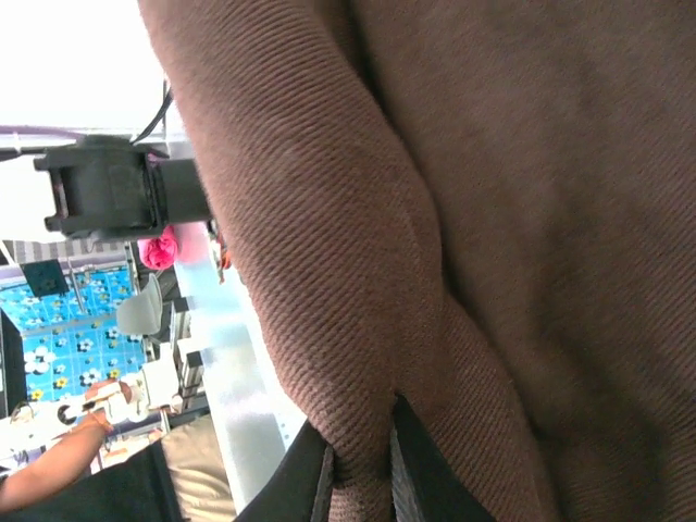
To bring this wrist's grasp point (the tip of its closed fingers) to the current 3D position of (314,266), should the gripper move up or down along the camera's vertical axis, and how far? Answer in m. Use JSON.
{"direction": "up", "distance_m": 0.034}

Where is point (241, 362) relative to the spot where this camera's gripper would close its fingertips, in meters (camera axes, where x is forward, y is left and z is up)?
(0.425, 0.137, -0.087)

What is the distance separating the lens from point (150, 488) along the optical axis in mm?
891

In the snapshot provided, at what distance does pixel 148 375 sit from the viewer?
0.957 meters

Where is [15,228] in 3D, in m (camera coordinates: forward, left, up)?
(0.325, 0.259, 0.026)

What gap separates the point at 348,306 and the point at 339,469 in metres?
0.031

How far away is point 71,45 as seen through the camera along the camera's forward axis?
1.874 feet

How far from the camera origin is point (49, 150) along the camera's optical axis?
335 mm

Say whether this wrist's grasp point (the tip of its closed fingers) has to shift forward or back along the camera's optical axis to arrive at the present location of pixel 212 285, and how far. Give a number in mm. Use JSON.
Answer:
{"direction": "forward", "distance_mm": 504}

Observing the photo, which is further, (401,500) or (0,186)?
(0,186)

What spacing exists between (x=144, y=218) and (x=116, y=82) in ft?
1.351

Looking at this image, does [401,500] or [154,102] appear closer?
[401,500]

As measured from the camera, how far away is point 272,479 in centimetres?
6.0

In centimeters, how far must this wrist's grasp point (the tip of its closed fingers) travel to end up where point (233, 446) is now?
64.5

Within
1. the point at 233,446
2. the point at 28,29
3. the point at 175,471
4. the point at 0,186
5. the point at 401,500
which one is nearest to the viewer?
the point at 401,500

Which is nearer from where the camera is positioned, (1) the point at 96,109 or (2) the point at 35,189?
(2) the point at 35,189

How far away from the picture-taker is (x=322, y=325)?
0.084m

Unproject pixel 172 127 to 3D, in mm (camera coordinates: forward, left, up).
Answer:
(681, 289, 216)

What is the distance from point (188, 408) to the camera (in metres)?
1.021

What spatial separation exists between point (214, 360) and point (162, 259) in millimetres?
261

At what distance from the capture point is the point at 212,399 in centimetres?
75.7

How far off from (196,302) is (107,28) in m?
0.425

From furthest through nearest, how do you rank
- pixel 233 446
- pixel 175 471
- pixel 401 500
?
pixel 175 471, pixel 233 446, pixel 401 500

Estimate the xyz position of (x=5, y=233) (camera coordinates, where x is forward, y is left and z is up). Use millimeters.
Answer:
(325, 267, 22)

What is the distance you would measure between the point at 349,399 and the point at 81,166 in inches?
13.98

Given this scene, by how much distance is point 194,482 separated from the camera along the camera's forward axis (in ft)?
2.973

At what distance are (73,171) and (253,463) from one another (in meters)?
0.411
